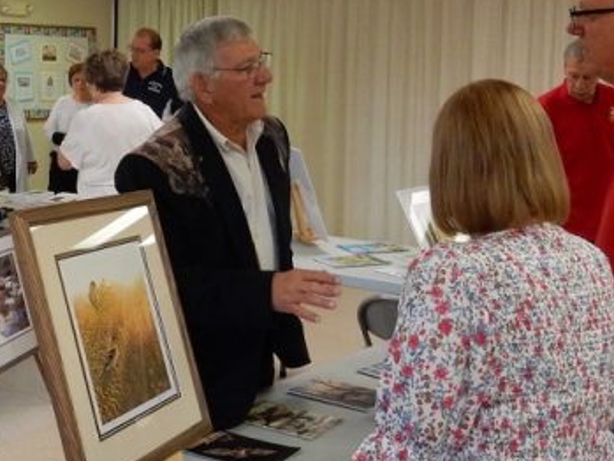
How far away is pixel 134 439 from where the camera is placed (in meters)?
1.47

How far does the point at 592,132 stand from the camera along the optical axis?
2.78 meters

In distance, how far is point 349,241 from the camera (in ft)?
12.9

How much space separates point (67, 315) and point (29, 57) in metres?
8.66

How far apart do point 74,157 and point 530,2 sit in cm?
412

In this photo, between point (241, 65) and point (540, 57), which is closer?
point (241, 65)

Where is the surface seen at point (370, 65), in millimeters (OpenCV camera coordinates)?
(521, -1363, 8925)

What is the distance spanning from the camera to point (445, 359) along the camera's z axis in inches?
47.4

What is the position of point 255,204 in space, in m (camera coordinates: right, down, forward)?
(-0.11, -0.05, 2.21)

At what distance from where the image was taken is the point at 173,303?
1651 mm

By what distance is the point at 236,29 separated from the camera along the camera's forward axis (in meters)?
2.17

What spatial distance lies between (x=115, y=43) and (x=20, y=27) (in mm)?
1261

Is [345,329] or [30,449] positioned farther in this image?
[345,329]

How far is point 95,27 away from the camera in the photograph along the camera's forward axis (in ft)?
34.0

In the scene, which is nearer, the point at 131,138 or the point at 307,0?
the point at 131,138

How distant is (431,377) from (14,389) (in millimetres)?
4053

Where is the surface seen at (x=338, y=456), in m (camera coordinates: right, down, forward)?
(0.05, 0.38, 1.80)

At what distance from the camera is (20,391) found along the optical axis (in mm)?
4894

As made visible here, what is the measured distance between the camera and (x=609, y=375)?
1323mm

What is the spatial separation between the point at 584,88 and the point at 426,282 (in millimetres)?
1745

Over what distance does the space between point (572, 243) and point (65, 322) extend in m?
0.65

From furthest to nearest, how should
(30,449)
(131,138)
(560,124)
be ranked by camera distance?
(131,138), (30,449), (560,124)

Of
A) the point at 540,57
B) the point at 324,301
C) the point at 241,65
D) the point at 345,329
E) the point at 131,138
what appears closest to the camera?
the point at 324,301
